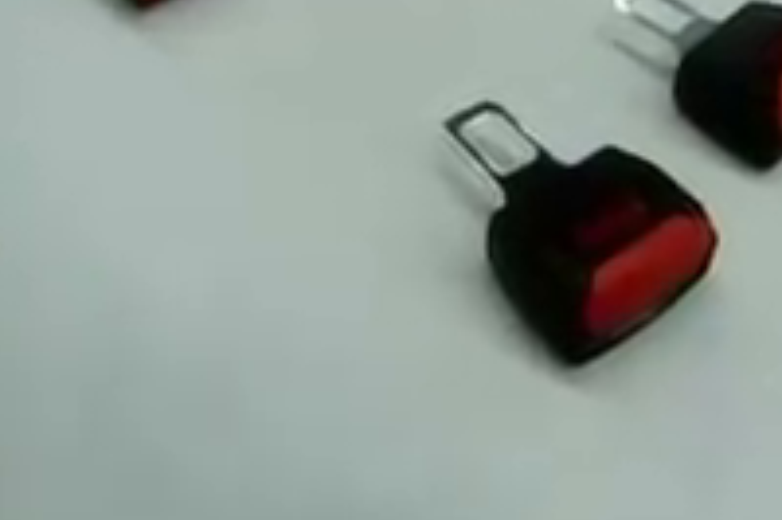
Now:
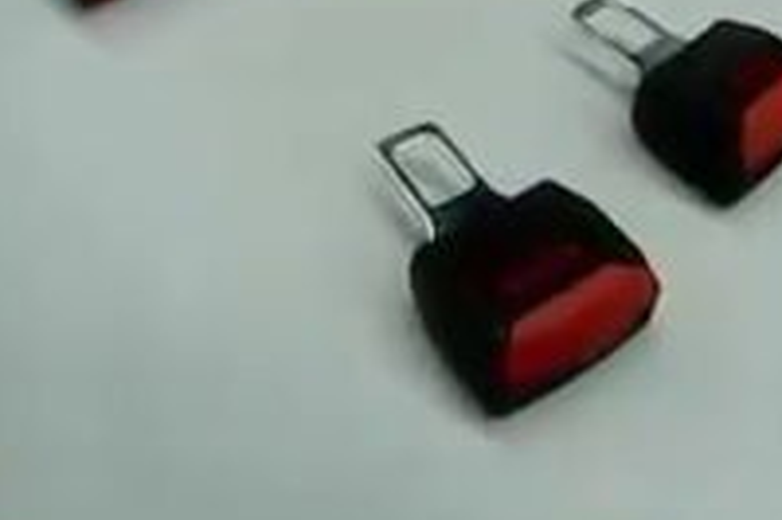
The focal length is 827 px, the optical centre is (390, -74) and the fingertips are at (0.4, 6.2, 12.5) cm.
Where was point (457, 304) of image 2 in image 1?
[535, 262]
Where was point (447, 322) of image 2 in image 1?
[525, 280]
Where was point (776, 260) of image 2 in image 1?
out of view
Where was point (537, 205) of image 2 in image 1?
[601, 168]
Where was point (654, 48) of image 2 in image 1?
[690, 30]
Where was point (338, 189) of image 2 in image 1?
[406, 168]
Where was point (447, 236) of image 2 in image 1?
[517, 203]
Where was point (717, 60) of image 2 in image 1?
[748, 39]
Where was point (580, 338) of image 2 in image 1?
[653, 283]
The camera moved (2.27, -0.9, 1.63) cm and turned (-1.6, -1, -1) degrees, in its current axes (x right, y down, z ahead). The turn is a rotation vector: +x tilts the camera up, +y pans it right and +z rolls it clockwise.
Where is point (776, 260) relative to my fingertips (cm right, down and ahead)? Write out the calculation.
Same point in image 1: out of view, so can't triangulate
Estimated depth ≈ 20.1 cm
Right of the camera ≈ 10.9 cm
Down from the camera ≈ 9.4 cm
Offset = (right, down, depth) - fingertips = (10.9, 9.4, 20.1) - (0.4, 6.2, 12.5) = (10.5, 3.2, 7.6) cm
Is that point where the fingertips would close? no
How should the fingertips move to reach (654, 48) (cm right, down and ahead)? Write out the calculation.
Same point in image 1: (690, 30)
Lens distortion: too large to triangulate
Estimated depth ≈ 26.0 cm
Right of the camera ≈ 8.7 cm
Down from the camera ≈ 4.0 cm
Offset = (right, down, depth) - fingertips = (8.7, 4.0, 26.0) - (0.4, 6.2, 12.5) = (8.3, -2.2, 13.5) cm
Is that point where the fingertips would close? no
